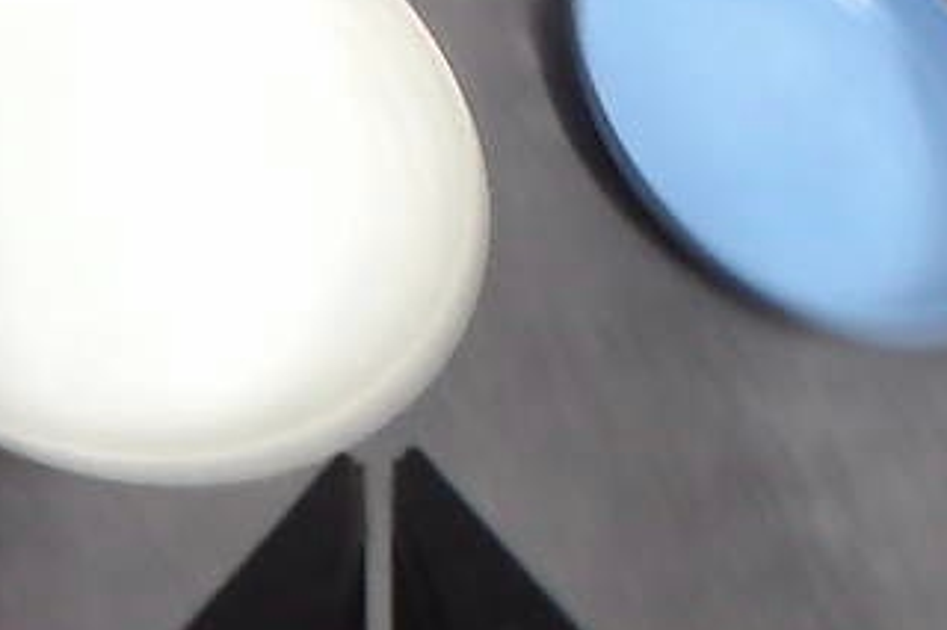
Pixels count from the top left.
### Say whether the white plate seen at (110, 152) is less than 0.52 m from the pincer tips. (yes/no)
Yes

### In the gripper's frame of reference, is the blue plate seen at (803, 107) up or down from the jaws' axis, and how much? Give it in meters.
Shift 0.089 m down.

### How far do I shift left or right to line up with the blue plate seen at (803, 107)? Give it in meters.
Looks like 0.163 m right.

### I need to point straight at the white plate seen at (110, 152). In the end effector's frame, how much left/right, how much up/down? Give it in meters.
Shift 0.080 m left and 0.061 m down.

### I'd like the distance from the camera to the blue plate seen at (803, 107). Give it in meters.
Approximately 0.523 m.

